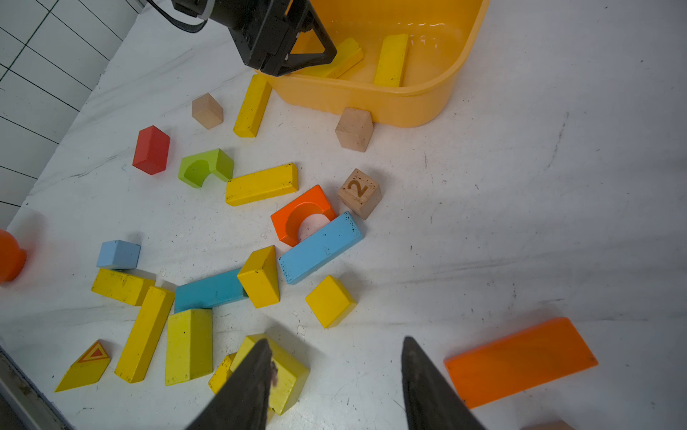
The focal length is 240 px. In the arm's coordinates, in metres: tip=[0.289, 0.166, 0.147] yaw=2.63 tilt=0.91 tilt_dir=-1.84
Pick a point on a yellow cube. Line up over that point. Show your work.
Yellow cube: at (330, 300)
Spot straight below the gripper: (377, 337)
Gap right in the image ≈ -0.034 m
Gap up in the image ≈ 0.027 m
Image right, in the arm's axes = (cos(yaw), sin(yaw)) = (cos(2.63), sin(2.63)) = (-0.872, 0.490)
Image up, in the arm's axes = (-sin(yaw), cos(yaw)) = (-0.490, -0.872)
Move = gap right * image right + gap up * image up = -0.034 * (-0.872, 0.490) + 0.027 * (-0.490, -0.872) = (0.016, -0.040) m
New position = tip + move = (0.289, 0.166) + (0.016, -0.040) = (0.305, 0.126) m
Length of the move = sqrt(0.016^2 + (-0.040)^2) = 0.043 m
Lined up to begin with (within 0.02 m)? 0.043 >= 0.02, so no
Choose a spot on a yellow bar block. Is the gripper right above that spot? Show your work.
Yellow bar block: at (141, 344)
Spot straight below the gripper: (377, 337)
Gap right in the image ≈ -0.257 m
Gap up in the image ≈ -0.011 m
Image right, in the arm's axes = (cos(yaw), sin(yaw)) = (cos(2.63), sin(2.63)) = (-0.872, 0.490)
Image up, in the arm's axes = (-sin(yaw), cos(yaw)) = (-0.490, -0.872)
Move = gap right * image right + gap up * image up = -0.257 * (-0.872, 0.490) + (-0.011) * (-0.490, -0.872) = (0.229, -0.116) m
New position = tip + move = (0.289, 0.166) + (0.229, -0.116) = (0.518, 0.050) m
Length of the move = sqrt(0.229^2 + (-0.116)^2) = 0.257 m
Lined up (within 0.02 m)? 0.257 >= 0.02, so no
